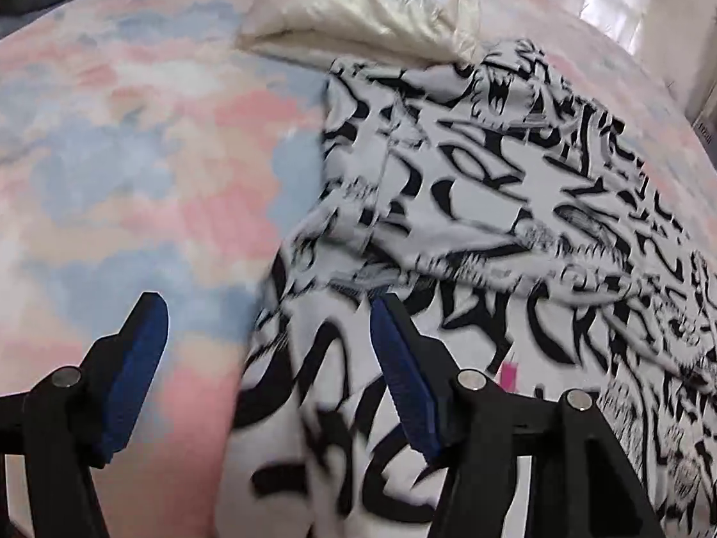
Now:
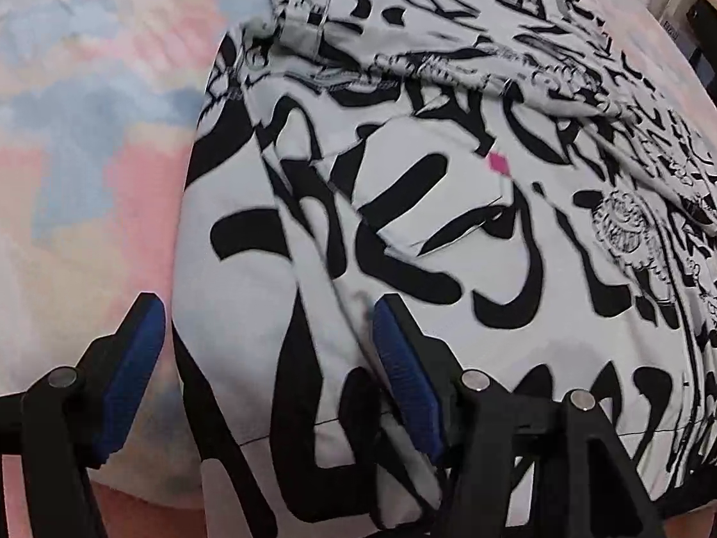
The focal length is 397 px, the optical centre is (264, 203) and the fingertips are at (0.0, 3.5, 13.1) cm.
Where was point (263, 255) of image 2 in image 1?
[289, 499]
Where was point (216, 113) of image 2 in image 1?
[263, 364]
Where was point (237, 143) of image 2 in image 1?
[280, 397]
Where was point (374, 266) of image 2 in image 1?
[373, 503]
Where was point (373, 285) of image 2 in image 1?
[368, 519]
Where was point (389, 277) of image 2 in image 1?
[383, 511]
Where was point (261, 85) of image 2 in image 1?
[306, 299]
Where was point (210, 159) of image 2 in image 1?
[255, 411]
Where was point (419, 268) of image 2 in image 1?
[408, 502]
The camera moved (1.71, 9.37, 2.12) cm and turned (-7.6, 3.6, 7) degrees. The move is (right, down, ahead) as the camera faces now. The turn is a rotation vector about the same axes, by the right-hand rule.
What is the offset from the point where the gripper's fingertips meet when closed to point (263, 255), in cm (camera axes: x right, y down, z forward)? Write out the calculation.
Same point in image 1: (289, 499)
Lens distortion: too large to triangulate
Depth by eye ≈ 13.8 cm
Right of the camera = (x - centre x) · depth / focal length = (263 - 264) · 13.8 / 397 = 0.0 cm
Down from the camera = (y - centre y) · depth / focal length = (255 - 203) · 13.8 / 397 = 1.8 cm
Offset = (right, down, depth) - fingertips = (0.0, 1.8, 13.8) - (0.0, 3.5, 13.1) = (0.0, -1.7, 0.7) cm
Would closing now pinch that exact spot? maybe
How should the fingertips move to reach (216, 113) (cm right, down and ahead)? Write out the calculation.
Same point in image 1: (263, 364)
Lens distortion: small
With the camera's turn undone = (263, 364) rotated by (7.6, -3.6, -7) degrees = (254, 306)
Disparity in y = 306 - 113 = 193 px
Pixels from centre = 306 - 203 = 103 px
Depth = (focal length · move down - pixels from centre · move ahead) / disparity = (397 · 9.37 - 103 · 2.12) / 193 = (3719.89 - 218.36) / 193 = 3501.53 / 193 = 18.1 cm
Right of the camera = (x - centre x) · depth / focal length = (216 - 264) · 18.1 / 397 = -2.2 cm
Down from the camera = (y - centre y) · depth / focal length = (113 - 203) · 18.1 / 397 = -4.1 cm
Offset = (right, down, depth) - fingertips = (-2.2, -4.1, 18.1) - (0.0, 3.5, 13.1) = (-2.2, -7.6, 5.0) cm
Would closing now pinch that exact spot? no
